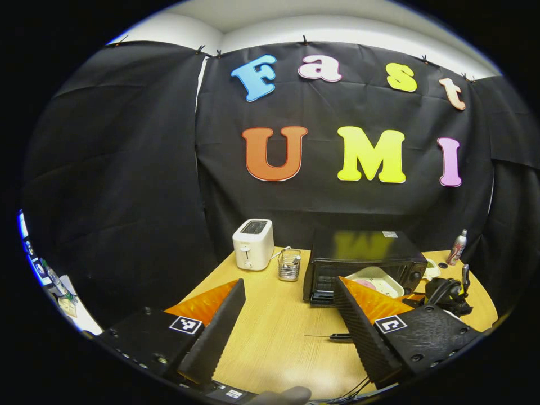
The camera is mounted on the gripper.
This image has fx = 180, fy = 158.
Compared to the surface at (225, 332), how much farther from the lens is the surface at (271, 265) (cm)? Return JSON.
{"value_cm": 56.2}
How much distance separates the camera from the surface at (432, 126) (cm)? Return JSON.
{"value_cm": 53.1}
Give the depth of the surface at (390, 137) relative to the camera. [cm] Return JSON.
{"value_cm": 63.4}
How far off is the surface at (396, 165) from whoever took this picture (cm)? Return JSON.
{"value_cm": 65.0}
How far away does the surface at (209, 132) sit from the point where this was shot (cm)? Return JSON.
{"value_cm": 80.9}
